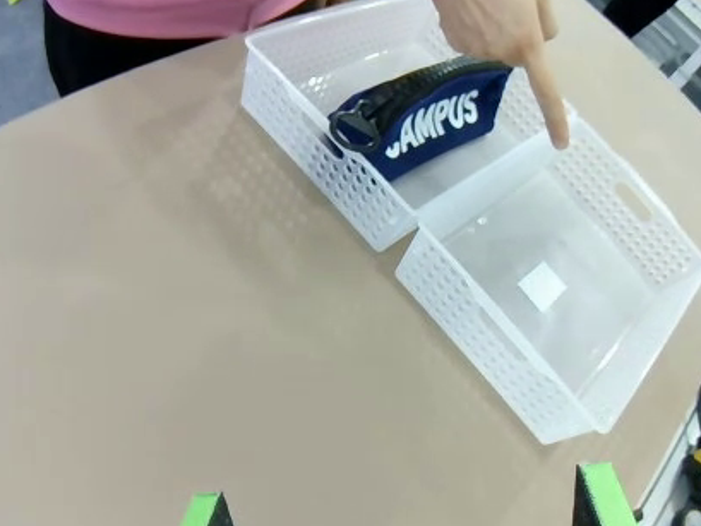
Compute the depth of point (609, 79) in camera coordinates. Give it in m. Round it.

The distance between the lens and point (609, 79) is 0.87 m.

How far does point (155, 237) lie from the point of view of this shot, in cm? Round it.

Point (155, 237) is at a depth of 46 cm.

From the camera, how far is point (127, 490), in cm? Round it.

The distance from the camera to point (127, 490) is 36 cm.

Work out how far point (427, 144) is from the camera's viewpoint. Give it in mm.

The estimated depth of point (427, 144) from the camera is 590 mm.

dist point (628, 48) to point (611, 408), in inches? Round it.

Point (628, 48) and point (611, 408) are 30 in apart.

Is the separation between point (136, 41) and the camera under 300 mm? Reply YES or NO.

NO

